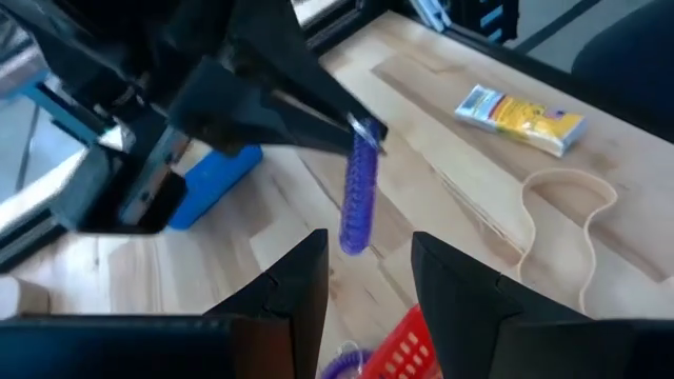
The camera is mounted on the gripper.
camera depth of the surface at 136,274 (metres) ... 0.368
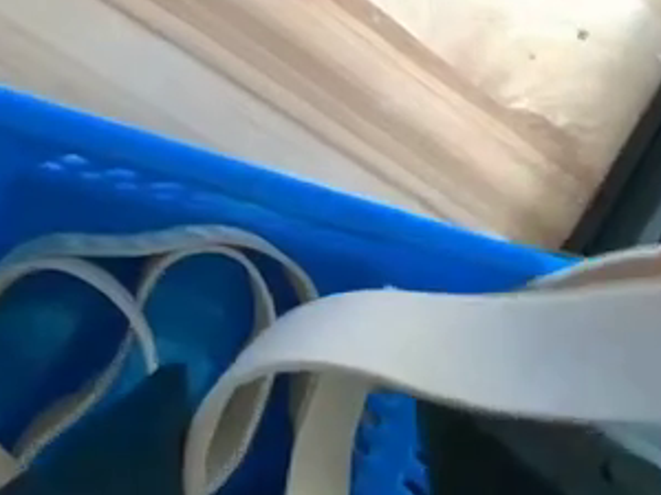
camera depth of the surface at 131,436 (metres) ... 0.076
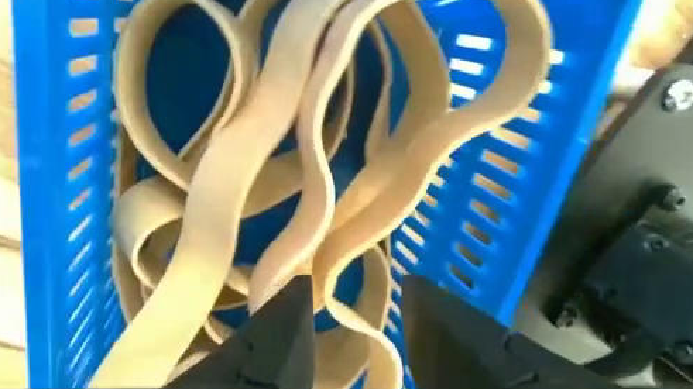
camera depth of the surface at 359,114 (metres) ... 0.143
